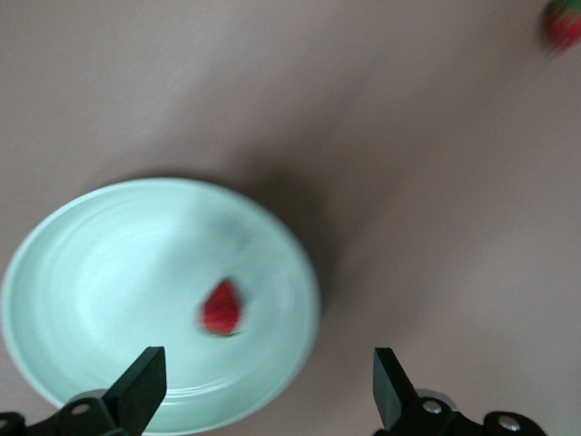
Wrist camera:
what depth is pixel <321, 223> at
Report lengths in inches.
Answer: About 10 in from the camera.
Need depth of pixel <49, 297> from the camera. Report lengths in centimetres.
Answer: It's roughly 23 cm from the lens.
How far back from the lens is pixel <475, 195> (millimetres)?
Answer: About 270 mm.
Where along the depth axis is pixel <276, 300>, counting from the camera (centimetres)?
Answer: Somewhere near 26 cm.
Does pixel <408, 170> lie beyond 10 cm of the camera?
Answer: yes
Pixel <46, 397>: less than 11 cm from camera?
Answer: no
